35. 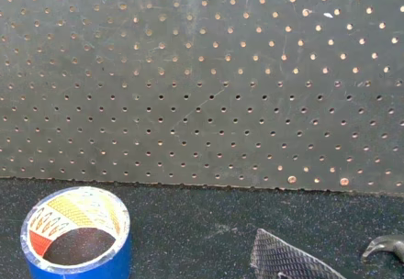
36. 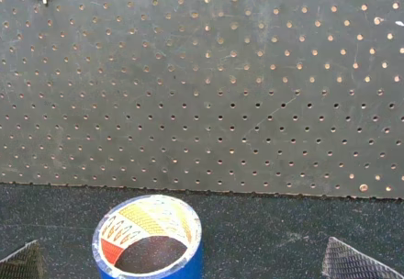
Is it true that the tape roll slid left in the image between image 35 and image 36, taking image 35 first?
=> no
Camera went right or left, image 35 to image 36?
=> left
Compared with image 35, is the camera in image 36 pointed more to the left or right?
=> left
